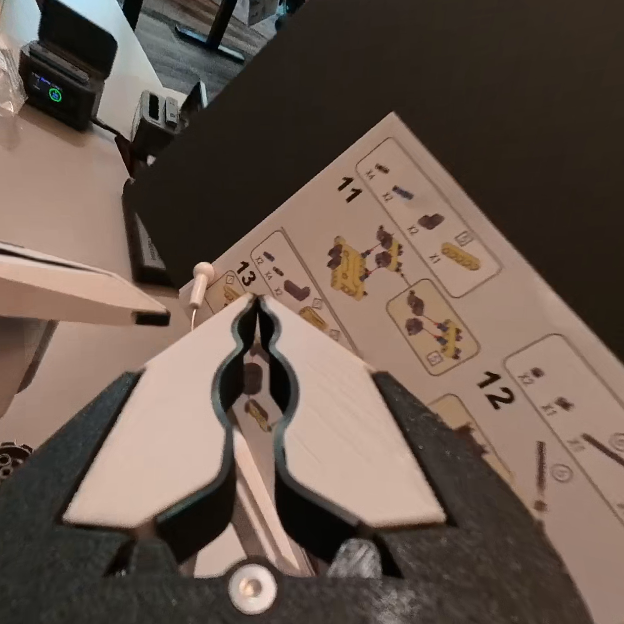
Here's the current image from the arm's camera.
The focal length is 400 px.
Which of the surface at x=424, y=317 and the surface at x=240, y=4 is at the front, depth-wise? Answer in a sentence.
The surface at x=424, y=317 is closer to the camera.
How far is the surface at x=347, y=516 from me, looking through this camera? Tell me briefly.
Estimated at 0.06 meters.
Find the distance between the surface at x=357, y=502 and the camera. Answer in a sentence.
It's about 0.07 meters away.
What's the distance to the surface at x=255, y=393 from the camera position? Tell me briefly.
Estimated at 0.17 meters.
